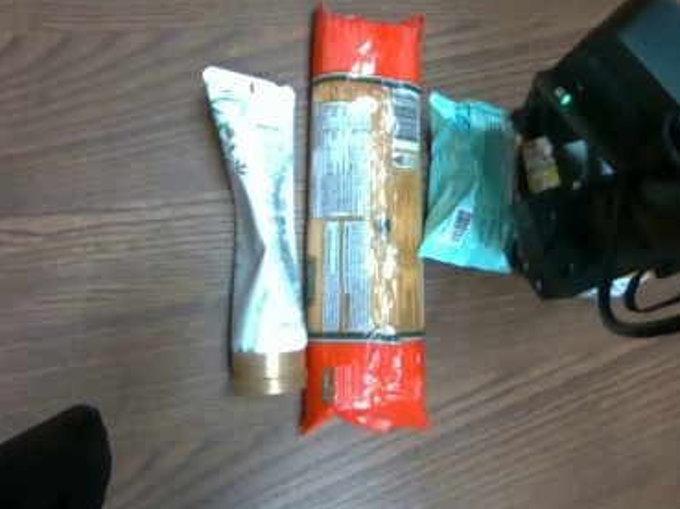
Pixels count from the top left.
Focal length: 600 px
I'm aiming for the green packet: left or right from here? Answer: Right.
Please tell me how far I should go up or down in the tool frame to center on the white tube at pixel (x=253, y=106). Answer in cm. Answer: 3.0 cm down.
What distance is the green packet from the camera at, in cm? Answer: 44.3 cm.
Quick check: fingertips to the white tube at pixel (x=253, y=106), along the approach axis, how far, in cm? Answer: 32.3 cm.
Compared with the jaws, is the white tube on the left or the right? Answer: Left.
